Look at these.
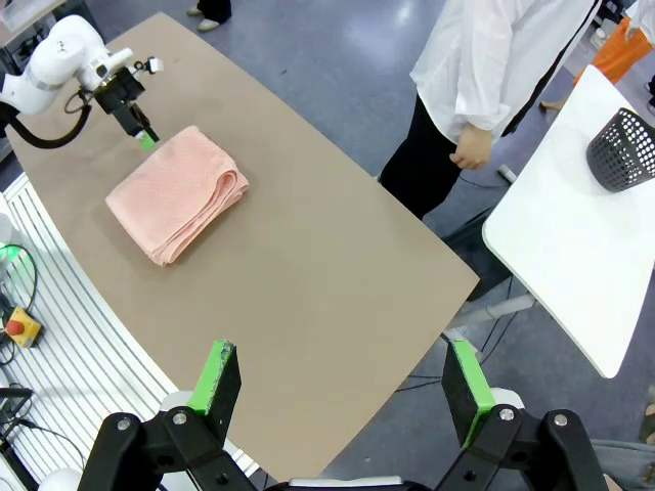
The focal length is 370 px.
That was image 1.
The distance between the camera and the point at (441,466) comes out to 1517 mm.
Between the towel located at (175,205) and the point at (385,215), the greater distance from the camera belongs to the point at (385,215).
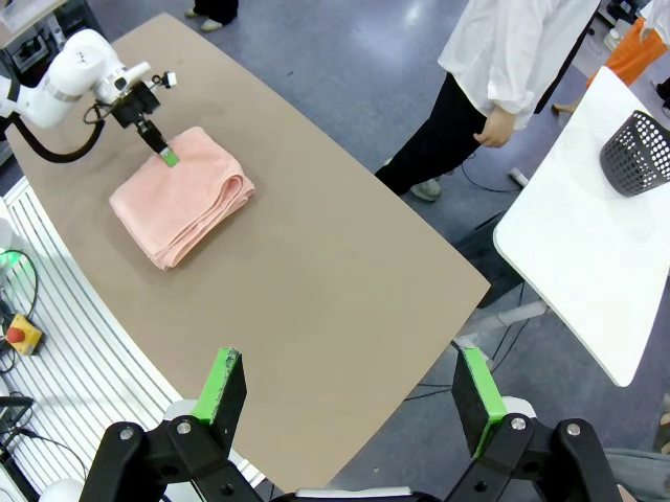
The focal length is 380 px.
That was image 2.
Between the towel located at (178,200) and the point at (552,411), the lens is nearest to the towel located at (178,200).
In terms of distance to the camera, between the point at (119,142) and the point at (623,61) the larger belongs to the point at (623,61).
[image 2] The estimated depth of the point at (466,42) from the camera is 796 mm.
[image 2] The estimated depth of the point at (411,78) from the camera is 2065 mm.
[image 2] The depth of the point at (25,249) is 771 mm.
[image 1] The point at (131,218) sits 647 mm from the camera.
